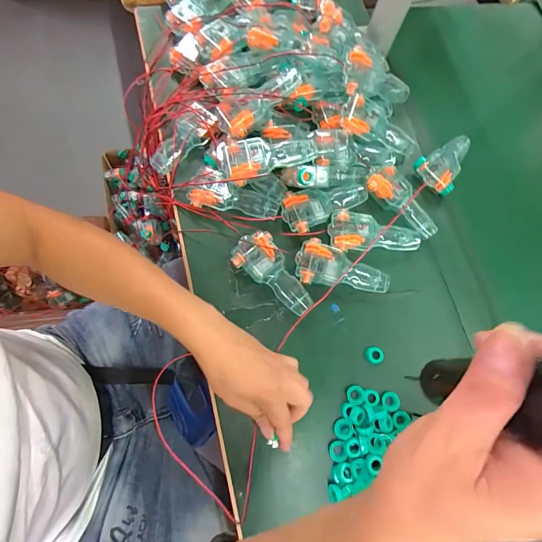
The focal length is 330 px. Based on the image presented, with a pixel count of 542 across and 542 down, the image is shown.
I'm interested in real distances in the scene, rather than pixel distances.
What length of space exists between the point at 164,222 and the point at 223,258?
20.08 inches

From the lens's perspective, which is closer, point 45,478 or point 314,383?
point 45,478

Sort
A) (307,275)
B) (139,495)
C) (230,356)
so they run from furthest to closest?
(139,495)
(307,275)
(230,356)

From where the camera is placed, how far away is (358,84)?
466 millimetres

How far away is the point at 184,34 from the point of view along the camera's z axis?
0.503m

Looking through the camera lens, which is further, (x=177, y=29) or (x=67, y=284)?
(x=177, y=29)

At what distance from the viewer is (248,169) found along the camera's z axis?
418 millimetres

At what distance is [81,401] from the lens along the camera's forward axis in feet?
1.326

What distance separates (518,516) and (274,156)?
39.7cm

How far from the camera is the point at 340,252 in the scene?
17.13 inches

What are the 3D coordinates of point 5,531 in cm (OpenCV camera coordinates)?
(-20.4, 20.0, 25.0)

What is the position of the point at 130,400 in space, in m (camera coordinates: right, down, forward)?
(-0.214, 0.198, 0.496)

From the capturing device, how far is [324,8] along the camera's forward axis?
1.642 ft

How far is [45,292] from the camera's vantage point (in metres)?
0.899

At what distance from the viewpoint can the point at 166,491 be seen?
19.37 inches

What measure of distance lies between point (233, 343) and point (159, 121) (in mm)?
350

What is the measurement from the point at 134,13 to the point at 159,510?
0.787m

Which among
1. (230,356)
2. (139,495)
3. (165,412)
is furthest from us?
(165,412)

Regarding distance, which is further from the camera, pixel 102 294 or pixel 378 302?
pixel 378 302

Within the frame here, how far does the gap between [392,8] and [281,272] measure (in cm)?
44.1

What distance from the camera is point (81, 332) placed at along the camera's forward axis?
1.695ft

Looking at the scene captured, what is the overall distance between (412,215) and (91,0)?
1813mm

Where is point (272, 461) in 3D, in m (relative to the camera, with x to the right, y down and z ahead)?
(0.001, 0.244, 0.417)
